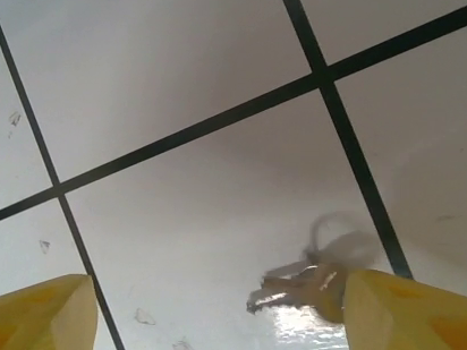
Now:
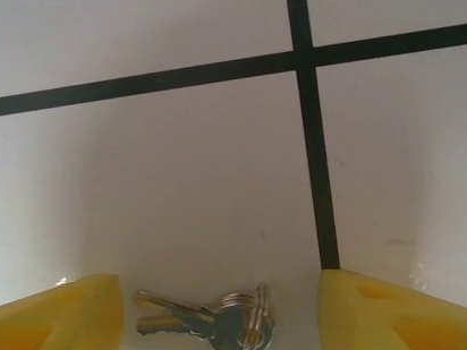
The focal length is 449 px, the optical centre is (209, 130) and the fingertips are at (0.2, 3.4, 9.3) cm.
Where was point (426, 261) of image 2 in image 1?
out of view
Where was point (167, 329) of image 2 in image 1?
[270, 305]
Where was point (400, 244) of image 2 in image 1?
[450, 219]
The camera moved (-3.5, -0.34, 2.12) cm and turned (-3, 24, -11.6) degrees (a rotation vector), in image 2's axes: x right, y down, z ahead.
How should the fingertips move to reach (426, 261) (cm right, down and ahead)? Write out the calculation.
Same point in image 1: out of view, so can't triangulate
Depth ~ 9.2 cm
Right of the camera = (x - centre x) * depth / focal length = (426 - 209) * 9.2 / 449 = 4.4 cm
Down from the camera = (y - centre y) * depth / focal length = (261 - 130) * 9.2 / 449 = 2.7 cm
Offset = (right, down, depth) - fingertips = (4.4, 2.7, 9.2) - (0.2, 3.4, 9.3) = (4.2, -0.7, -0.1) cm
Between the fingers? maybe
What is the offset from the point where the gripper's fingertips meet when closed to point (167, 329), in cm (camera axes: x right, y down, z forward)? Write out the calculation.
Same point in image 1: (270, 305)
Lens distortion: small
Corrected for the turn = (270, 305) rotated by (3, -24, 11.6) degrees = (44, 275)
Disparity in x = 44 - 167 = -123 px
Pixels from centre = 44 - 209 = -165 px
Depth = (focal length * move right - pixels from centre * move ahead) / disparity = (449 * (-3.5) - (-165) * 2.12) / (-123) = (-1571.5 - (-349.8)) / (-123) = -1221.7 / (-123) = 9.9 cm
Right of the camera = (x - centre x) * depth / focal length = (167 - 209) * 9.9 / 449 = -0.9 cm
Down from the camera = (y - centre y) * depth / focal length = (329 - 130) * 9.9 / 449 = 4.4 cm
Offset = (right, down, depth) - fingertips = (-0.9, 4.4, 9.9) - (0.2, 3.4, 9.3) = (-1.1, 1.0, 0.6) cm
Between the fingers? maybe
